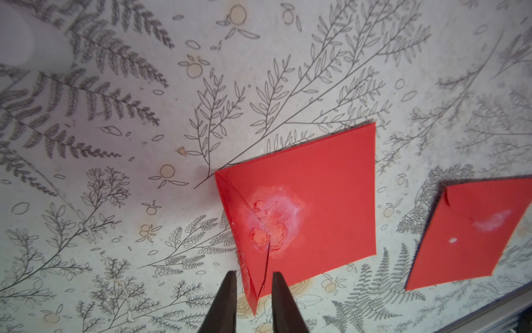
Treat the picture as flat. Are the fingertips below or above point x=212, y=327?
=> Above.
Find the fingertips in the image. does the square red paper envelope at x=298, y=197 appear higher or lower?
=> Higher.
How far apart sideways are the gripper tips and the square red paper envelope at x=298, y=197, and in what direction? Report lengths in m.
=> Right by 0.027 metres.
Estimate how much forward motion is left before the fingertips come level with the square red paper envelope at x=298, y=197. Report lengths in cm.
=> 4.5 centimetres.
